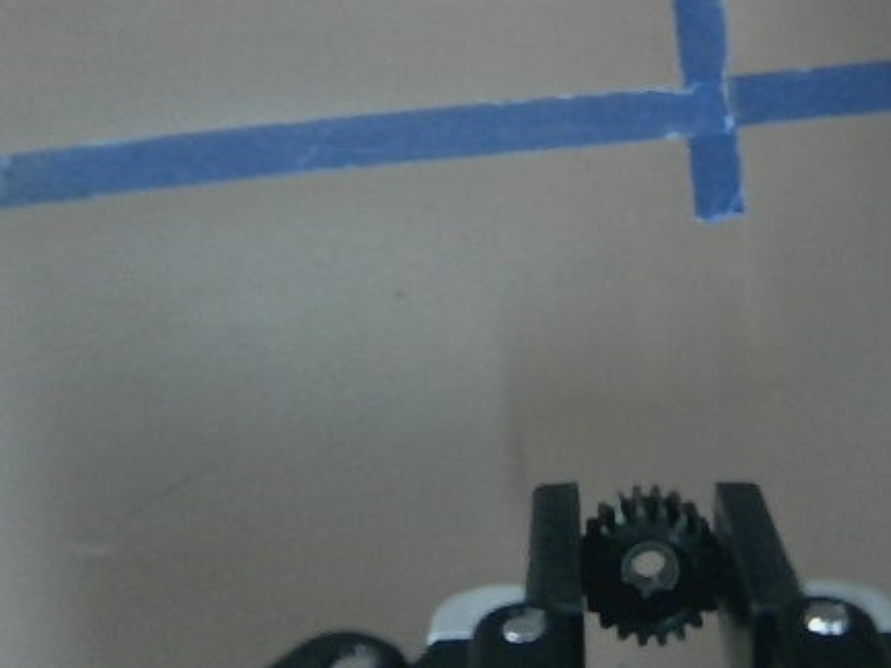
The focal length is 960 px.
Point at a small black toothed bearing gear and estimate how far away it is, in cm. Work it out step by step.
Pixel: (650, 547)
Opposite edges: (650, 491), (650, 638)
Span in pixels = 638 − 491 = 147 px
Physical span ≈ 2.2 cm
Distance = focal length × physical span / span in pixels = 960 × 2.2 / 147 = 14.4 cm
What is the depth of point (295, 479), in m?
0.188
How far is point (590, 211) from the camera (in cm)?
18.7
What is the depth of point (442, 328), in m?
0.187
